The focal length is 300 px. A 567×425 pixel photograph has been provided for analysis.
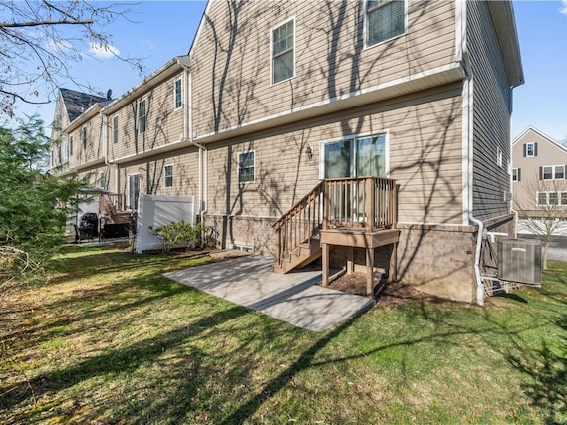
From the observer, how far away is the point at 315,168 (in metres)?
7.64

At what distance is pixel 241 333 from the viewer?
3880 mm

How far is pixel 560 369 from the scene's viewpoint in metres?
3.20

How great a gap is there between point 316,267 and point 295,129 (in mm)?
3754

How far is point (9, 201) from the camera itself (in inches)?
149

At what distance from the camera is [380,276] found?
628 centimetres

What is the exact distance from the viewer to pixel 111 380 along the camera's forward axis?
2.87 meters

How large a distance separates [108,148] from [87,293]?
12.8 m

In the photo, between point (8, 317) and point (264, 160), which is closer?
point (8, 317)

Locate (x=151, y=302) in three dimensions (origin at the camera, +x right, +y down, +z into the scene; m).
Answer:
(-2.25, 1.53, 5.09)

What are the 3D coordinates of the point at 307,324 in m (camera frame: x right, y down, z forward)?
(0.34, 1.58, 4.16)

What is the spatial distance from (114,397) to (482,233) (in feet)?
19.7

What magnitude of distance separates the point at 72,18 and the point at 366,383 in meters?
6.46

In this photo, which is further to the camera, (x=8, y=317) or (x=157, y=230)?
(x=157, y=230)

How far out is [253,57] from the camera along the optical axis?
8.73m

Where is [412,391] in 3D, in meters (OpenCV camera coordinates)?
(1.20, 1.68, 2.77)

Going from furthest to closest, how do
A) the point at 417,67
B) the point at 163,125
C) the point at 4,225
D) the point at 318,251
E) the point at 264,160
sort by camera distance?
1. the point at 163,125
2. the point at 264,160
3. the point at 318,251
4. the point at 417,67
5. the point at 4,225

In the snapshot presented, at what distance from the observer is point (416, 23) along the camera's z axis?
553 cm

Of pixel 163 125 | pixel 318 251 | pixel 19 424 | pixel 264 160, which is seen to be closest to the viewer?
pixel 19 424

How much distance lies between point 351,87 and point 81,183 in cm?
572

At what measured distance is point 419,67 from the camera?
5.40 m

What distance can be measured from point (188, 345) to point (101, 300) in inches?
104

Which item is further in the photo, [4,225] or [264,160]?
[264,160]
